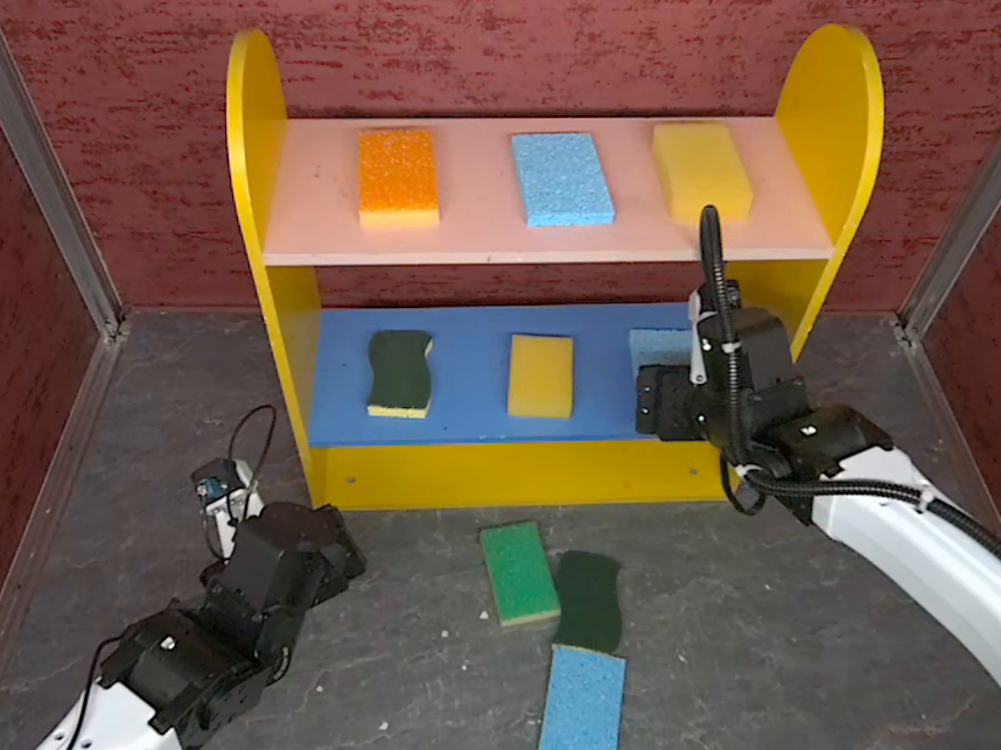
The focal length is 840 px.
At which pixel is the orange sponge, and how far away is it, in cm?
(399, 181), 74.6 cm
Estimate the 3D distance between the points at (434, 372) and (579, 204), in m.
0.315
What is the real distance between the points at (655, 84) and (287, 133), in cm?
43.1
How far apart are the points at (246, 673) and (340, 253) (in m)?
0.342
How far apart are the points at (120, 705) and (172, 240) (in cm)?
81.0
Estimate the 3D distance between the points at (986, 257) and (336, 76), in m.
0.865
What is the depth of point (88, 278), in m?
1.196
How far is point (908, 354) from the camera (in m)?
1.244
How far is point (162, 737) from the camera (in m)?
0.505
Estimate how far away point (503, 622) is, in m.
0.936
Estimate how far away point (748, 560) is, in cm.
99.1
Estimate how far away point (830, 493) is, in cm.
57.4
